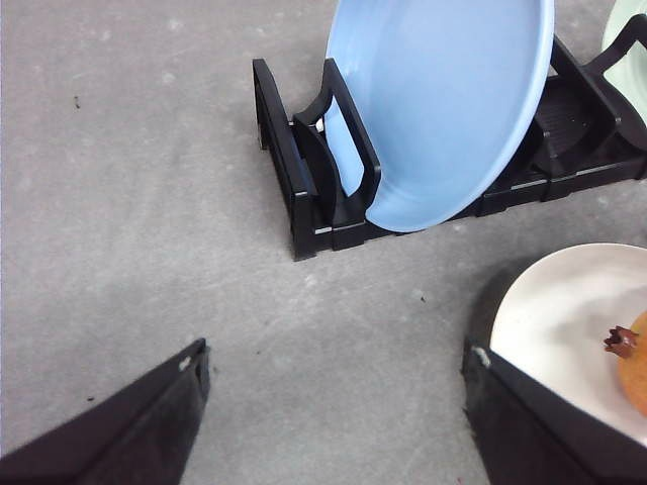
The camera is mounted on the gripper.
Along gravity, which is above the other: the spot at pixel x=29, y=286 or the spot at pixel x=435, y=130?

The spot at pixel x=435, y=130

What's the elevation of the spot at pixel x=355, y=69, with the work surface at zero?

Approximately 0.052 m

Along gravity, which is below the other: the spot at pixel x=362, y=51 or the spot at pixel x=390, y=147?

The spot at pixel x=390, y=147

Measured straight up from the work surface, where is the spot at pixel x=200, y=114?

Approximately 0.000 m

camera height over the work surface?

Approximately 0.299 m

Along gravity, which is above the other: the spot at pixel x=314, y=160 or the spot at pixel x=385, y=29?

The spot at pixel x=385, y=29

